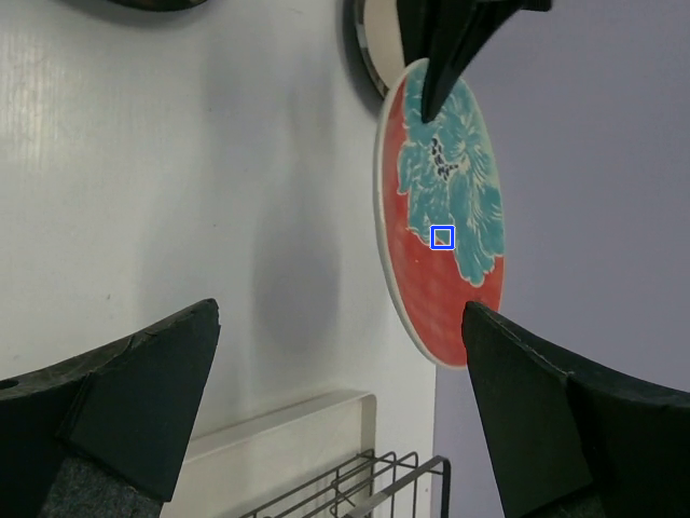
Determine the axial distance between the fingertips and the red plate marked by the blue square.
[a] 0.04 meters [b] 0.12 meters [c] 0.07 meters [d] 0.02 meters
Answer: [b] 0.12 meters
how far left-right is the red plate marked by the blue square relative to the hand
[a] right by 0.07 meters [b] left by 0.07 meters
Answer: [a] right by 0.07 meters
